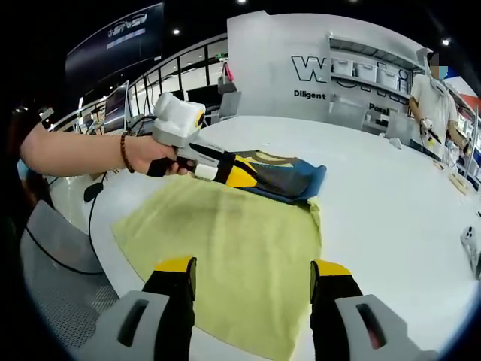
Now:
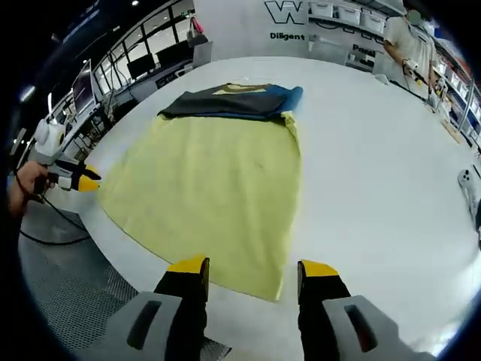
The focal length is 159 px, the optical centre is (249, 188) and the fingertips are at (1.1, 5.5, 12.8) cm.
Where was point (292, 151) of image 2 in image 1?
[314, 241]
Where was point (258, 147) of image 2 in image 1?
[284, 233]
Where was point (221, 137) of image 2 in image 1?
[249, 214]
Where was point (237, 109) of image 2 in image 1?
[266, 186]
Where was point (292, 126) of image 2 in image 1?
[317, 214]
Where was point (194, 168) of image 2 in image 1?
[221, 242]
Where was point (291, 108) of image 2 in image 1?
[316, 192]
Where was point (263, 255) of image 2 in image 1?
[281, 329]
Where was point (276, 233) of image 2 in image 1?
[295, 312]
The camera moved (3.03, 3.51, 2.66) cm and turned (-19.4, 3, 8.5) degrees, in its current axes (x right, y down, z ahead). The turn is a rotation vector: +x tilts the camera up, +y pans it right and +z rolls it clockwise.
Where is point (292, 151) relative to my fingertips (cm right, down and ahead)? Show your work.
Match in image 1: (314, 241)
Lens distortion: too large to triangulate
Depth ~ 19.7 cm
Right of the camera ~ 5.6 cm
Down from the camera ~ -4.8 cm
From the fingertips = (right, down, depth) - fingertips = (5.6, -4.8, 19.7) - (1.1, 5.5, 12.8) = (4.5, -10.3, 6.9) cm
If I closed now, would that point be between the fingertips? no
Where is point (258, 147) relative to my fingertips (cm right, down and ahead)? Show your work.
Match in image 1: (284, 233)
Lens distortion: too large to triangulate
Depth ~ 20.9 cm
Right of the camera = (x - centre x) * depth / focal length = (258 - 249) * 20.9 / 159 = 1.2 cm
Down from the camera = (y - centre y) * depth / focal length = (147 - 188) * 20.9 / 159 = -5.4 cm
From the fingertips = (right, down, depth) - fingertips = (1.2, -5.4, 20.9) - (1.1, 5.5, 12.8) = (0.1, -10.9, 8.1) cm
If I closed now, would that point be between the fingertips? no
